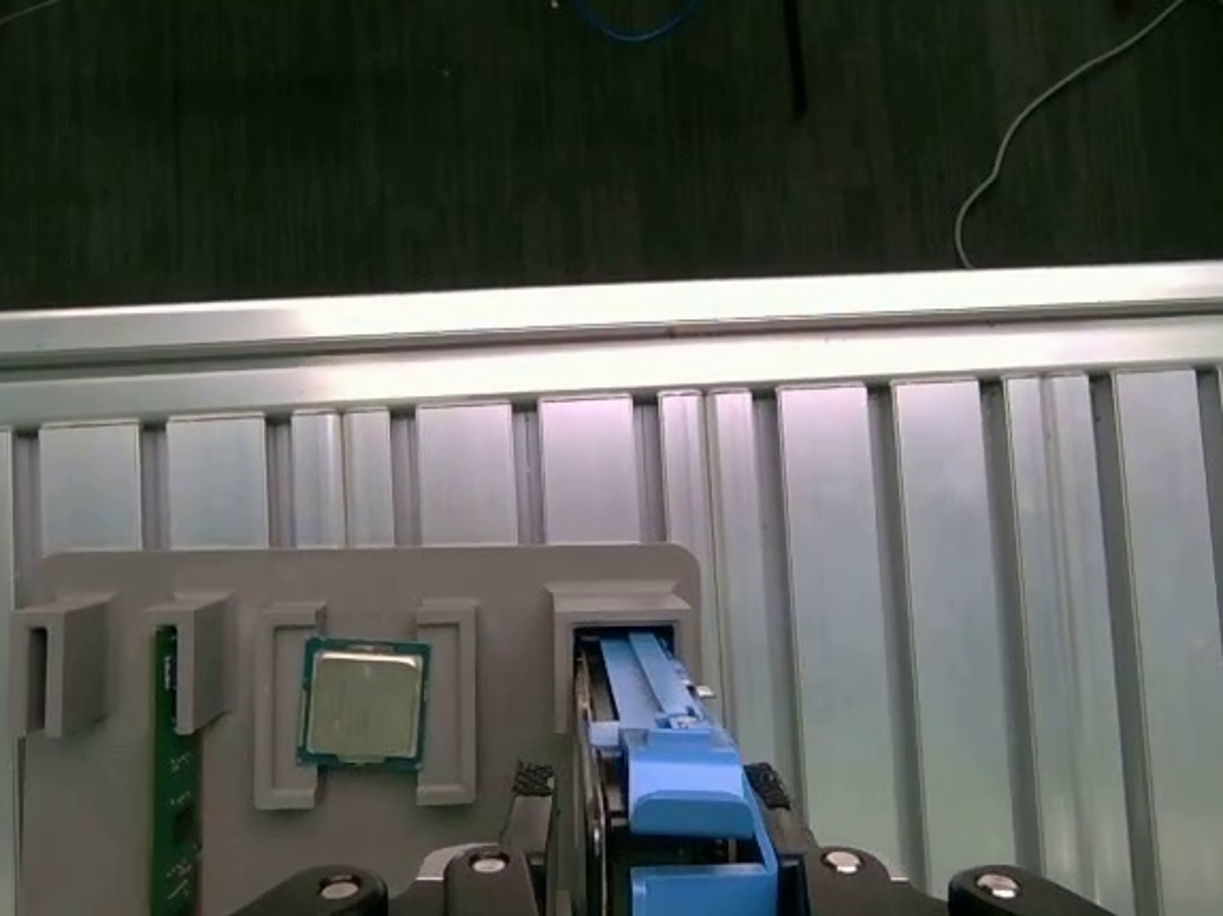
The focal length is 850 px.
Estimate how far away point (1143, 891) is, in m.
0.28
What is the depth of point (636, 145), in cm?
113.6
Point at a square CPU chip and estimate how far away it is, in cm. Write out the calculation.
Position in the image: (363, 687)
Edges: (359, 766), (368, 643)
Apparent span = √((368 - 359)² + (766 - 643)²) = 123 px
Actual span ≈ 3.6 cm
Depth = focal length × actual span / apparent span = 850 × 3.6 / 123 = 24.9 cm
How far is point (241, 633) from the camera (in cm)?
25.3
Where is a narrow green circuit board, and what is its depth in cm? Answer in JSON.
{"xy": [173, 853], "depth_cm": 23.5}
